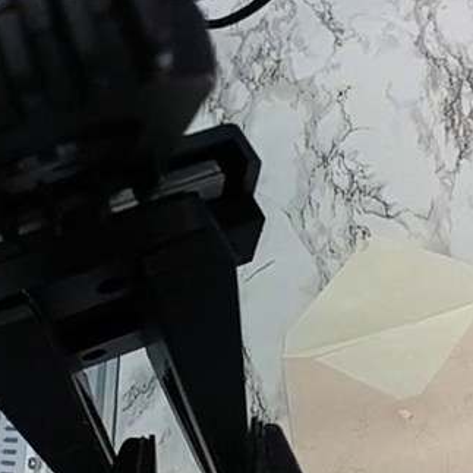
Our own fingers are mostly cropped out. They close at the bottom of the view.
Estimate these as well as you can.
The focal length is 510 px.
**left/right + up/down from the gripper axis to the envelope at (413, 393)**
right 14.6 centimeters, then down 14.3 centimeters

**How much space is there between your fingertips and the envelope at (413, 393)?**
24.7 centimeters

